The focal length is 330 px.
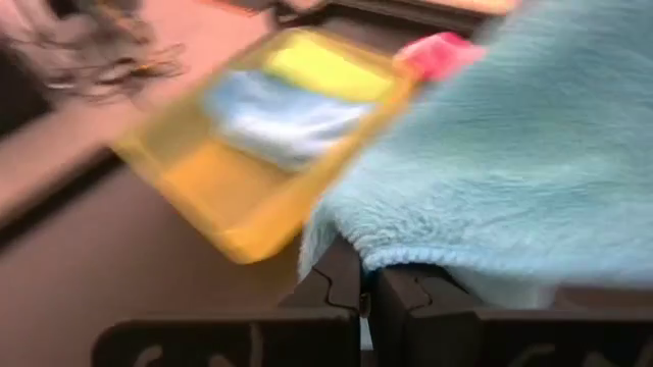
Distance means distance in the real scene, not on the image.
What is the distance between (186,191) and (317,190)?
15.6 cm

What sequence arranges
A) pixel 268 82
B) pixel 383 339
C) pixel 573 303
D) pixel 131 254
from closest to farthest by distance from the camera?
pixel 383 339 → pixel 573 303 → pixel 131 254 → pixel 268 82

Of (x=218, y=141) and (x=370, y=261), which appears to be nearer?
(x=370, y=261)

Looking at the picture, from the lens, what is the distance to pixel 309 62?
39.4 centimetres

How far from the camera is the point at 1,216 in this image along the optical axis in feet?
1.116

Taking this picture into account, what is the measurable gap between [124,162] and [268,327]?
0.439 metres

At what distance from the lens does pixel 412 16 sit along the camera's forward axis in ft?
1.707

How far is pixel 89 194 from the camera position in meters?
0.370

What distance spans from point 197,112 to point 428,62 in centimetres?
28.1

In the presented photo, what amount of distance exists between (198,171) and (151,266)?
0.118 m

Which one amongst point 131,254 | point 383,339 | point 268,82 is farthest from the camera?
point 268,82

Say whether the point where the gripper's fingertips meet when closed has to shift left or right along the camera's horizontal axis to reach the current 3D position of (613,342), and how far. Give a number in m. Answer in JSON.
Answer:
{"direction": "right", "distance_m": 0.021}

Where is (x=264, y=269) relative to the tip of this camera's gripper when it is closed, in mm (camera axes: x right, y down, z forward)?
(-67, 54, 183)

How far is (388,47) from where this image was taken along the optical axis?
48.6cm

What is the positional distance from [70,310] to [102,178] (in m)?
0.160

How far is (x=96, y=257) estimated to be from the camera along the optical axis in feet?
1.038

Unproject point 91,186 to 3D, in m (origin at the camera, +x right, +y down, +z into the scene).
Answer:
(-0.275, -0.001, 0.378)

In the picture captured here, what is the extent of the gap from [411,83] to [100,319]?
37.8cm

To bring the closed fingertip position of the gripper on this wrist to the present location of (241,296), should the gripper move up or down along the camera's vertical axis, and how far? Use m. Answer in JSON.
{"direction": "down", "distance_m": 0.073}

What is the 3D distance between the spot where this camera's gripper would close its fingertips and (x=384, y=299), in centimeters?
3.7

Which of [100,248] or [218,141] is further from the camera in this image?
[218,141]

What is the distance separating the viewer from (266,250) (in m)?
0.294

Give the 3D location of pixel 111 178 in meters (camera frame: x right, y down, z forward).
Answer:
(-0.255, -0.010, 0.383)

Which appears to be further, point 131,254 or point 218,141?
point 218,141

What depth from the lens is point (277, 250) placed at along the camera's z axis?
0.993 ft

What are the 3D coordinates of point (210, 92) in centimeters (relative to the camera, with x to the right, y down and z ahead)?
(-13.8, -11.0, 38.2)

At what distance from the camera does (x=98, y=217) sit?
0.347 metres
